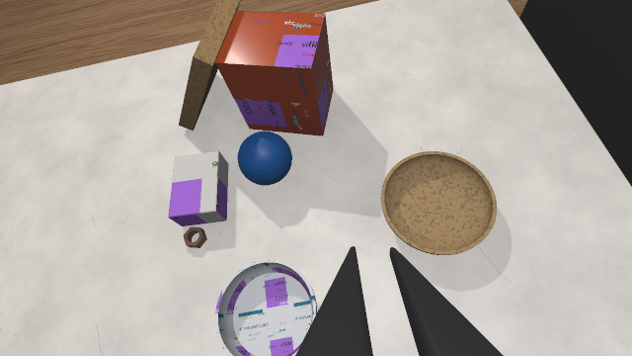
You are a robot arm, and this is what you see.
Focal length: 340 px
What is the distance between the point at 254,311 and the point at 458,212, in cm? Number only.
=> 21.5
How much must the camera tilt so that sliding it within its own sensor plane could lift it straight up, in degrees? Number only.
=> 63
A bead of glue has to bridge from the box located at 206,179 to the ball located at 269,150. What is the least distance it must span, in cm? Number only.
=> 2.2
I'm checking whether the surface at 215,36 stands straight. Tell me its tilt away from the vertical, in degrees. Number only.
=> 57
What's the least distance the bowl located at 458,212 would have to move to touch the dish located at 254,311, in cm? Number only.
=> 8.9
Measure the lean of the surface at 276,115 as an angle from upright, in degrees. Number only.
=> 0
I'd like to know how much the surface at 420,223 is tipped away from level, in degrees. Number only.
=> 0
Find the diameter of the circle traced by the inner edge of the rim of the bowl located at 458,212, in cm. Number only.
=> 9.7
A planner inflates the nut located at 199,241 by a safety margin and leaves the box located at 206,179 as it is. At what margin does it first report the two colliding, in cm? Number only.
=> 0.5
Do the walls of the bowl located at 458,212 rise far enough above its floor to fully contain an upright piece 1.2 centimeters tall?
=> yes
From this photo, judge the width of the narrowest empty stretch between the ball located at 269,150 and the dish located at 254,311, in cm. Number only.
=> 7.9
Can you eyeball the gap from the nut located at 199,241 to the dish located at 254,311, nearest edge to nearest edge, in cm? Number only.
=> 6.2
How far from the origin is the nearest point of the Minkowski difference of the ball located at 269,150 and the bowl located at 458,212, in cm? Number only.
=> 9.6
